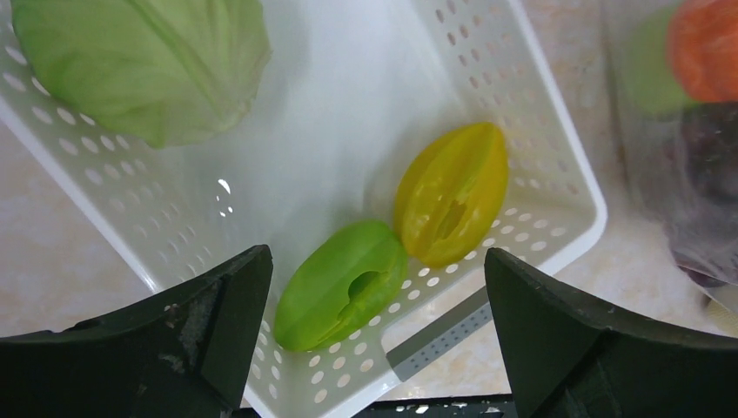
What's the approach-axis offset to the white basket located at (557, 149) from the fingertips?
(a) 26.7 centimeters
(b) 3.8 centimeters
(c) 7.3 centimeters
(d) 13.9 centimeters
c

